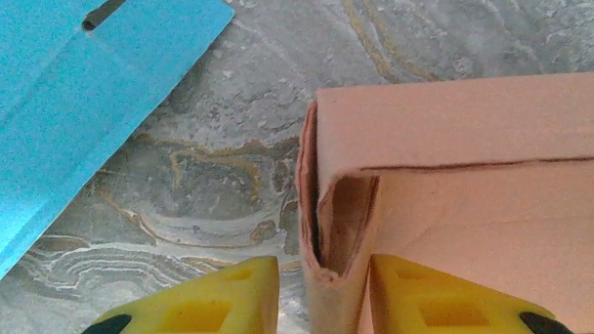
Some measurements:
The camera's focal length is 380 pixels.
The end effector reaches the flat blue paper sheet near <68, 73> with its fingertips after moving 7 centimetres to the left, 4 centimetres up and 2 centimetres forward.
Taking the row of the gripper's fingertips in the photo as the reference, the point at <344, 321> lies below it.
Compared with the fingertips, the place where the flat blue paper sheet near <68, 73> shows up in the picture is higher.
